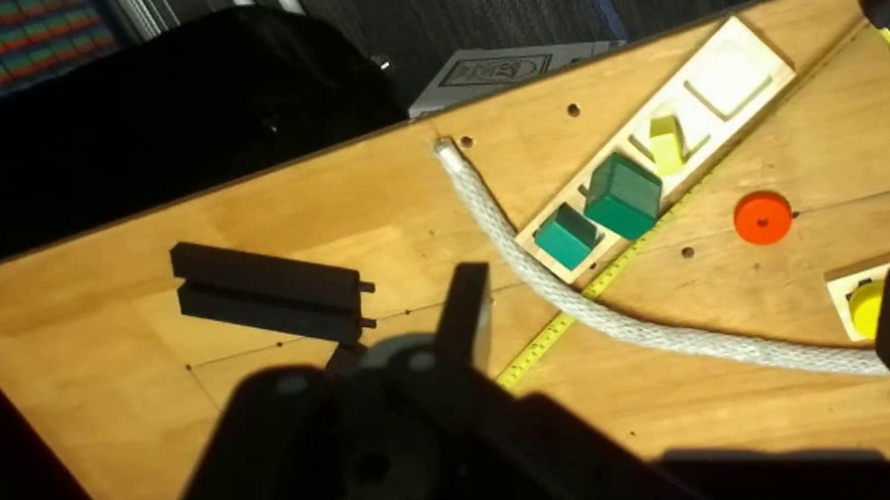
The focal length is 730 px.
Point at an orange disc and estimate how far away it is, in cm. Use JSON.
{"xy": [762, 213], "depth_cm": 48.4}
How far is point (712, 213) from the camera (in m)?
0.50
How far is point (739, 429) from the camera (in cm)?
58.7
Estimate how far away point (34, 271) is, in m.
0.64
